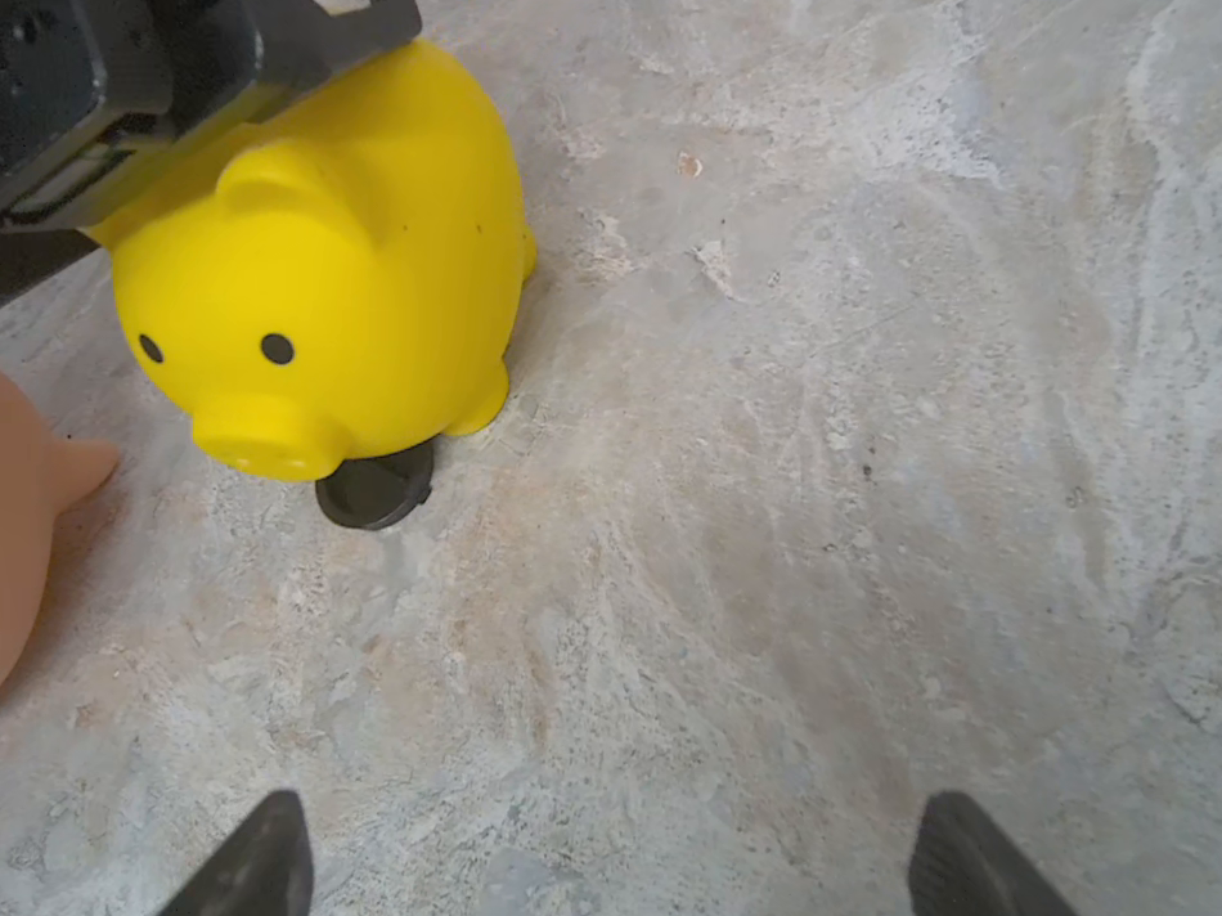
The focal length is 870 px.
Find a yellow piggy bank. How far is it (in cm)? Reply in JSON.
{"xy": [327, 254], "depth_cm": 18.4}
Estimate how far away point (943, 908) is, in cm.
8.5
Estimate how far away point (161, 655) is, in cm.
25.5
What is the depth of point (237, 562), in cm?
26.3
